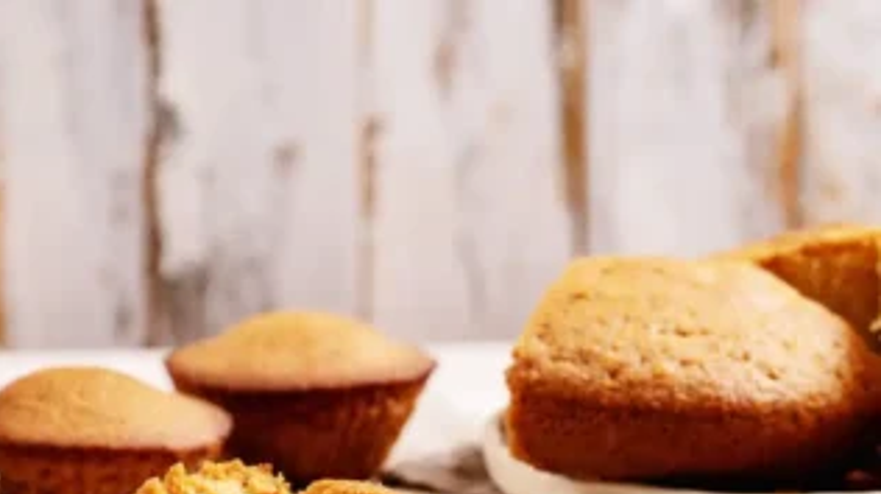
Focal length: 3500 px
Q: what's the real distance the surface at <110, 456> to the muffin top at <296, 355>
(Unit: mm)
A: about 91 mm
Q: If you measured straight from the surface at <659, 277> to the surface at <59, 411> with a ruler, what would you get (mm)?
A: about 158 mm
Q: I'd like the distance from the camera to the muffin top at <296, 355>. (Unit: mm)
A: about 938 mm
Q: Estimate the camera's range to the surface at <628, 274>. (Unit: mm)
A: about 904 mm
Q: From the camera, how far is the surface at <59, 411> (mm)?
A: about 881 mm
Q: Distance of the surface at <659, 277> from the lens (mm)?
A: about 901 mm
Q: Checking: how far is the surface at <110, 456> from my camera right now (mm)?
A: about 865 mm
